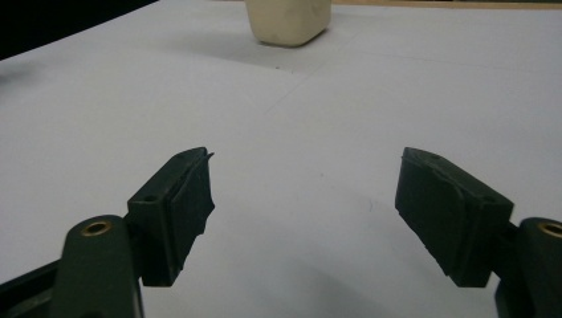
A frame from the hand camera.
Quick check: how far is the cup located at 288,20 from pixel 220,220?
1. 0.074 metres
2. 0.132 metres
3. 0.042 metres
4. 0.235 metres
4
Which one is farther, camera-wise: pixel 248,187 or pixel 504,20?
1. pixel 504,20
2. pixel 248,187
1
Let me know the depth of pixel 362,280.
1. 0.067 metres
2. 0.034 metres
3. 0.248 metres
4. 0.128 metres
4
